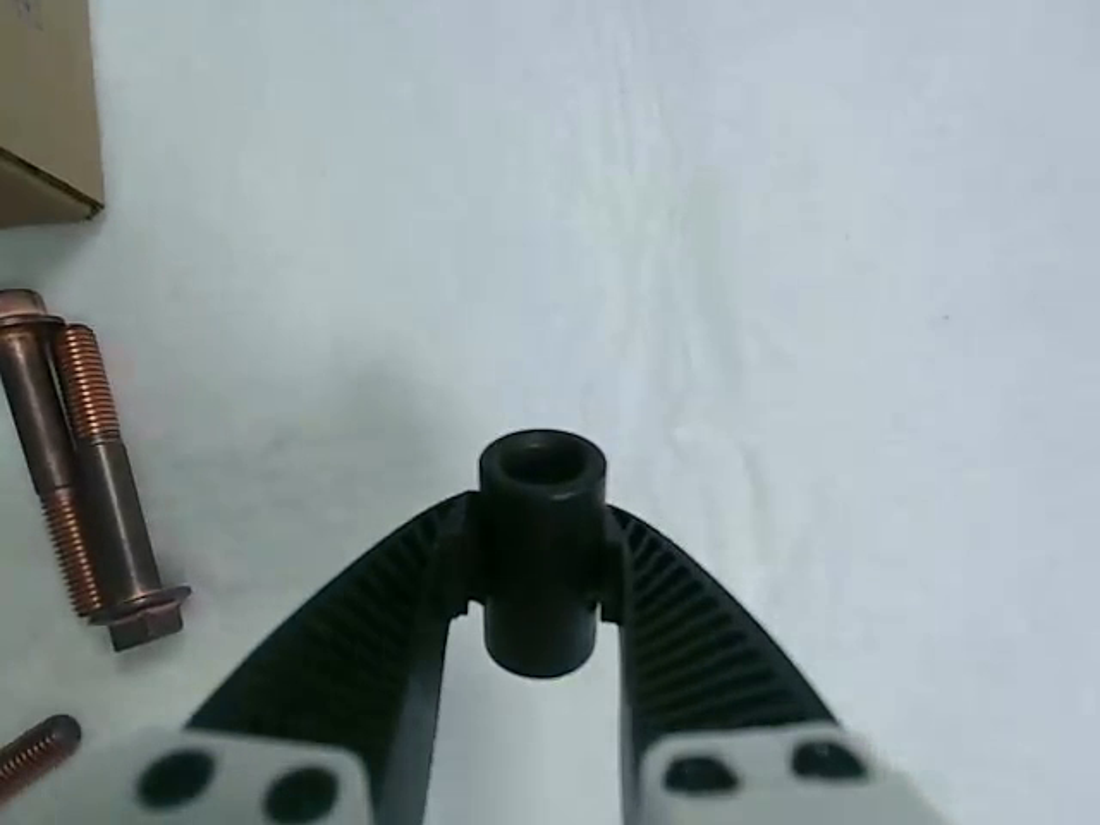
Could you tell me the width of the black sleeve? 0.022 m
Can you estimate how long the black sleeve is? 0.043 m
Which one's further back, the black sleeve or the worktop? the worktop
